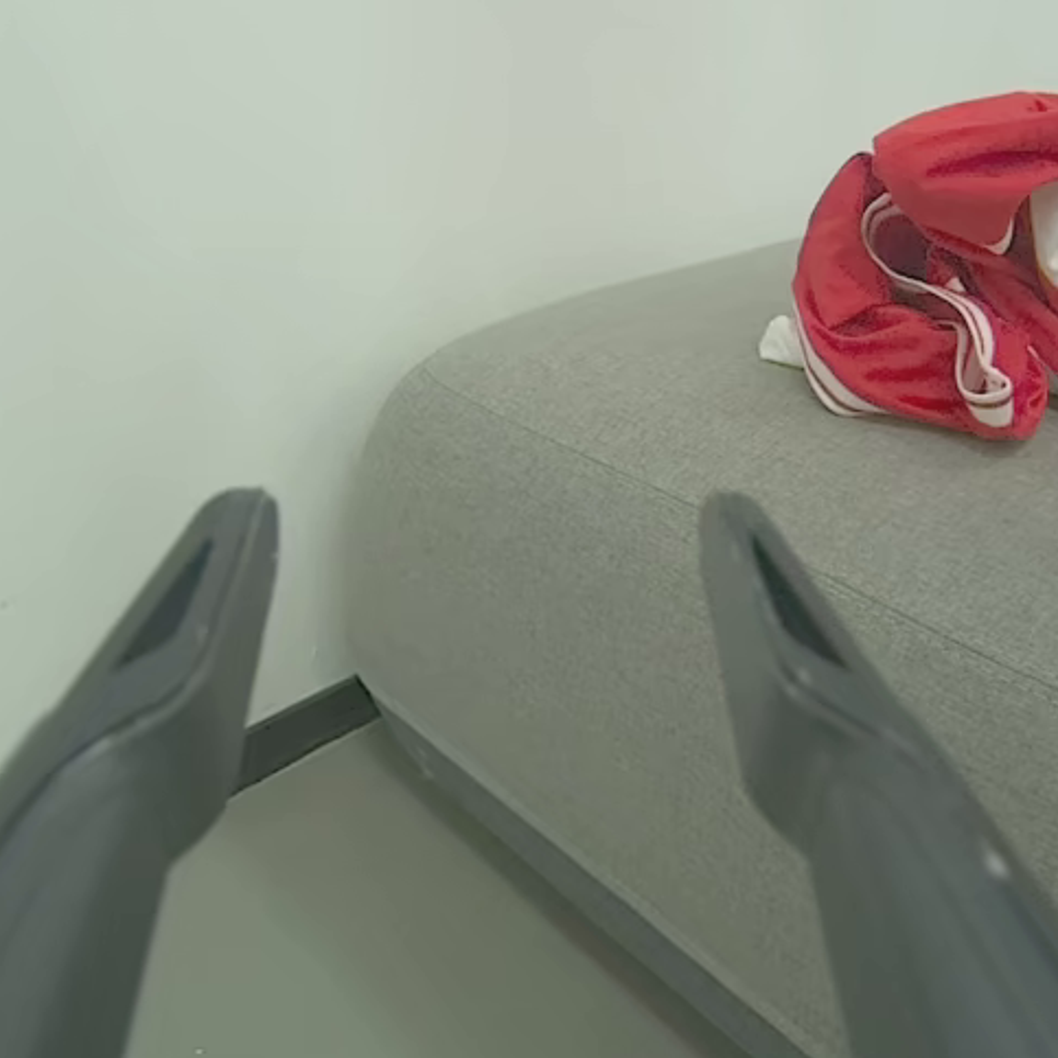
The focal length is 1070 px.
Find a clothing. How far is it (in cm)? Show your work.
Location: (1002, 279)
Endpoints: (996, 436), (1031, 96)
Apparent size = sqrt((1031 - 996)^2 + (436 - 96)^2) = 342 px
Real size: about 15.2 cm
Depth = focal length * real size / apparent size = 1070 * 15.2 / 342 = 47.6 cm
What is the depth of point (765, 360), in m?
0.589
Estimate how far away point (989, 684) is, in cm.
41.0
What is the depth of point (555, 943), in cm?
67.8
